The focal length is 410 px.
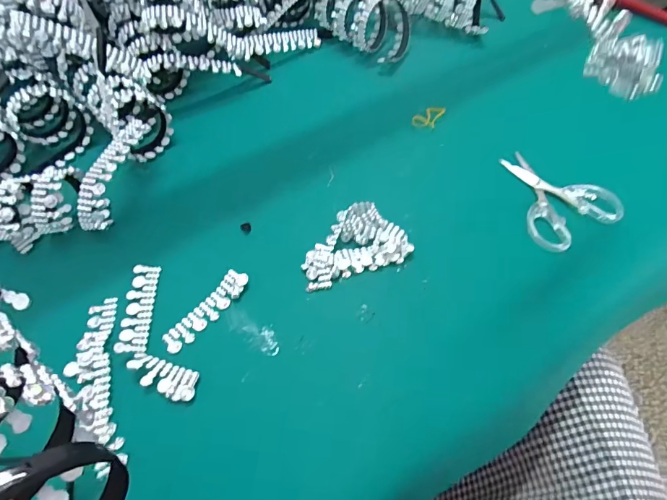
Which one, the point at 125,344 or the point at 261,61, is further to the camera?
the point at 261,61

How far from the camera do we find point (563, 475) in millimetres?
346

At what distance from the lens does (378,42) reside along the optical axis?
0.52 m

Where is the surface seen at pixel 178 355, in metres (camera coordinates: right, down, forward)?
(-0.118, 0.080, 0.315)

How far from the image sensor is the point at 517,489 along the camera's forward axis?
1.220 ft

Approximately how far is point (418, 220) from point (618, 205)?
183mm

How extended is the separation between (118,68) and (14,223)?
0.624 feet

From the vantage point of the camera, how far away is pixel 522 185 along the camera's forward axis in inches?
15.37

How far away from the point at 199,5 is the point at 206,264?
0.29 m

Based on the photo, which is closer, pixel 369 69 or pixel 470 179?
pixel 470 179

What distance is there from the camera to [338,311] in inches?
13.12

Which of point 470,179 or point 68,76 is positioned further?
point 68,76

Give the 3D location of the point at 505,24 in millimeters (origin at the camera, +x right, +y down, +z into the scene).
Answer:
(230, -301, 530)

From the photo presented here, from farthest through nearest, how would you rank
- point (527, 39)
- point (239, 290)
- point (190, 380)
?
point (527, 39)
point (239, 290)
point (190, 380)

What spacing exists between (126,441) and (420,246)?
26.8cm

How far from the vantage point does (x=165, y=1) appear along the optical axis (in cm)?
41.9

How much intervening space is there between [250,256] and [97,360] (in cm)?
13.7

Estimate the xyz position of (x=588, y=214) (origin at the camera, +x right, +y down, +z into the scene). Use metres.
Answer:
(0.235, -0.033, 0.362)

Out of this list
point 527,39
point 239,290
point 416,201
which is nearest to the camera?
point 239,290

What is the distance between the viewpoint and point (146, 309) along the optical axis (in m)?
0.34

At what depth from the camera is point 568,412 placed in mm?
355

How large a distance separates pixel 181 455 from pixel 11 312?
0.462 feet

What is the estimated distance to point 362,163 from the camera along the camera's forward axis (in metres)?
0.42
